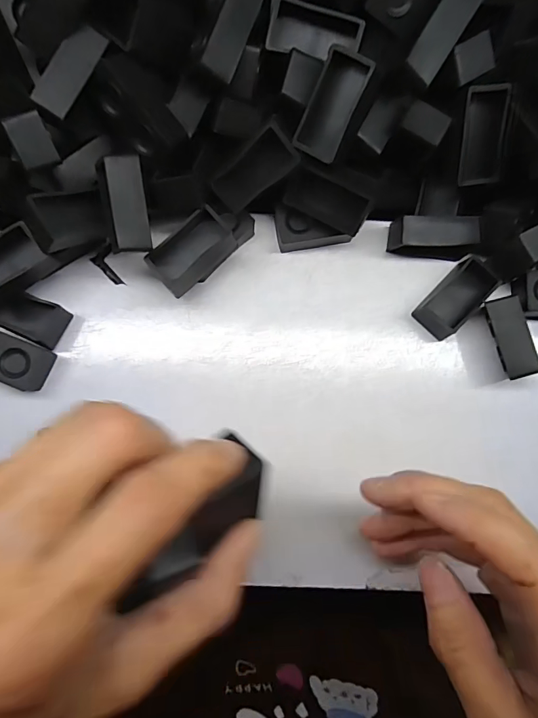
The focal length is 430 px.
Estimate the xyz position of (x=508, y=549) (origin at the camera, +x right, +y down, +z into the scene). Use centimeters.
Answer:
(7.4, 5.9, 13.2)

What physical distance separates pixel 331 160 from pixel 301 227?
1.64 inches

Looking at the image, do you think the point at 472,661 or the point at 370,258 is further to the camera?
the point at 370,258

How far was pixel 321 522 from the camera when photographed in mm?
223

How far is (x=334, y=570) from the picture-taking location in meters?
0.219

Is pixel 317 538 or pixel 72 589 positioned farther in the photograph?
pixel 317 538

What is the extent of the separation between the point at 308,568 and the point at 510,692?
0.316ft

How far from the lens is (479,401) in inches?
9.31

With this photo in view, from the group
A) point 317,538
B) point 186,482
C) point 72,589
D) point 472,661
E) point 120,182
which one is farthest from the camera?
point 317,538

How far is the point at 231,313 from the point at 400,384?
3.98 inches

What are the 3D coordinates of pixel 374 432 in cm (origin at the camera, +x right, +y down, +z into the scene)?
(5.7, 4.0, 23.1)

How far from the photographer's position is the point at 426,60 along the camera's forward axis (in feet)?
0.595

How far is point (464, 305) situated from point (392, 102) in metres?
0.110

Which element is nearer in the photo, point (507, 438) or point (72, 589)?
point (72, 589)

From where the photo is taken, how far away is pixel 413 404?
0.234 metres

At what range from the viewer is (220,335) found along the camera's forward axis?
9.26 inches

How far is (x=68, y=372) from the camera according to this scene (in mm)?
229

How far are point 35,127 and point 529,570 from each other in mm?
247

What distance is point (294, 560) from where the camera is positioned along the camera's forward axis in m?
0.219

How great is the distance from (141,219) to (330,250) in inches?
4.12

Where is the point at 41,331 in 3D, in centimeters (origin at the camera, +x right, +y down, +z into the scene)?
(-11.9, -1.5, 22.4)

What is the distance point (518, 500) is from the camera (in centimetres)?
23.3

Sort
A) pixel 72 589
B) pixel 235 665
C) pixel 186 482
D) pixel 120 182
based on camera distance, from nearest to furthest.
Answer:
pixel 72 589 < pixel 186 482 < pixel 120 182 < pixel 235 665
